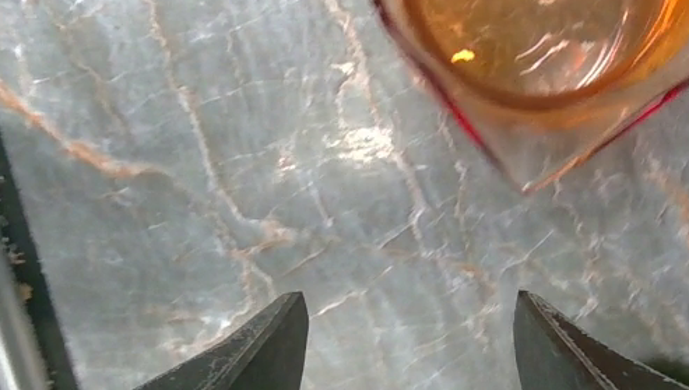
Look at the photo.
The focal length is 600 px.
> Pick the farther one: point (632, 201) or point (665, 387).
Point (632, 201)
> Pick the farther one: point (670, 158) or point (168, 160).
Point (168, 160)
> Is the camera more than 10 cm away from point (619, 341)?
Yep
> Is it more than 10 cm from the camera to point (186, 66)?
Yep
> Is point (489, 313) less than 10 cm away from where the picture was taken?
Nope
